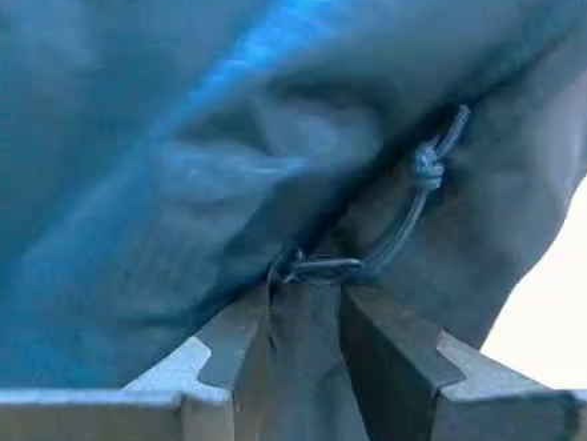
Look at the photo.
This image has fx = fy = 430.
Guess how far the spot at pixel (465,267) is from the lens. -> 10.9 cm
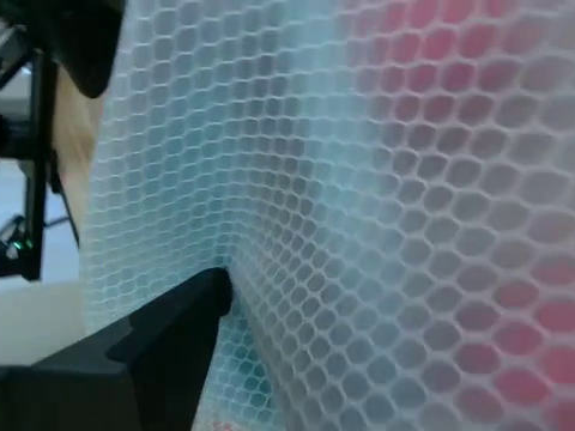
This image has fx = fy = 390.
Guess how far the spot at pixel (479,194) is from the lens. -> 8.2 cm
